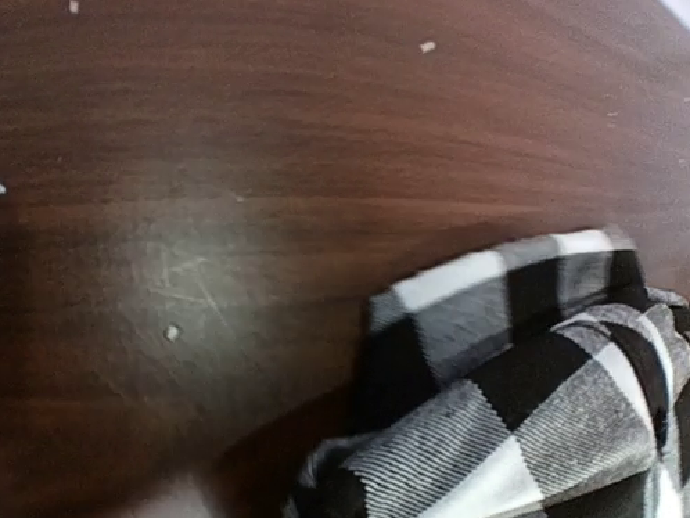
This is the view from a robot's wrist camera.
**between the check cloth at (x=503, y=435) and pixel (x=340, y=4) which is further from camera**
pixel (x=340, y=4)

**Pixel (x=164, y=248) — depth?**
10.2 cm

**Which is more close to camera, pixel (x=272, y=238) or pixel (x=75, y=286)?**
pixel (x=75, y=286)

